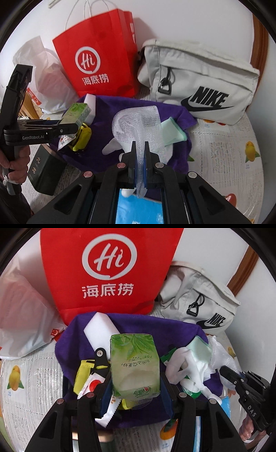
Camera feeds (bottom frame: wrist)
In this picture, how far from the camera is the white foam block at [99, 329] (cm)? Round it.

Looks like 17cm.

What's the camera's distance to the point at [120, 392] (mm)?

Roughly 97mm.

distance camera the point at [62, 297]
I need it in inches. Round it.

Around 6in.

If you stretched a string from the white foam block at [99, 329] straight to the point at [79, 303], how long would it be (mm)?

Estimated: 78mm.

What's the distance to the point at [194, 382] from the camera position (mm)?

183mm from the camera.

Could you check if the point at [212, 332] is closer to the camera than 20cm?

No

